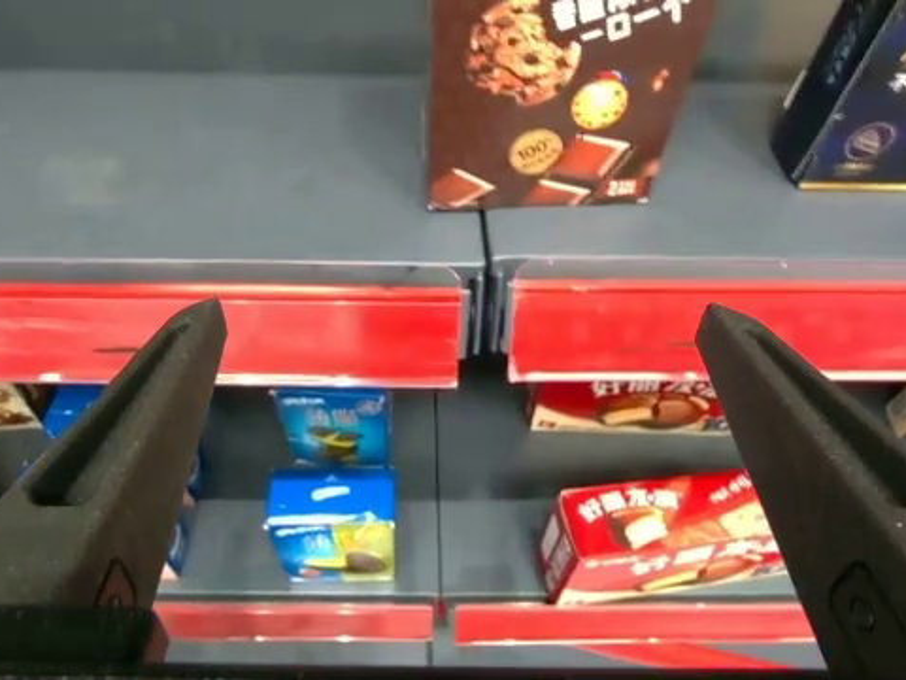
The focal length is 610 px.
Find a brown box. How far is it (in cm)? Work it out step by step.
Location: (561, 72)
Edge pixels: (431, 104), (678, 104)
Size in the image = 678 − 431 = 247 px
Real size ≈ 9.4 cm
Depth = focal length × real size ÷ size in the image = 610 × 9.4 ÷ 247 = 23.2 cm
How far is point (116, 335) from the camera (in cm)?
24.2
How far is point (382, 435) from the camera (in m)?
0.594
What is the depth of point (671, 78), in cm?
22.3
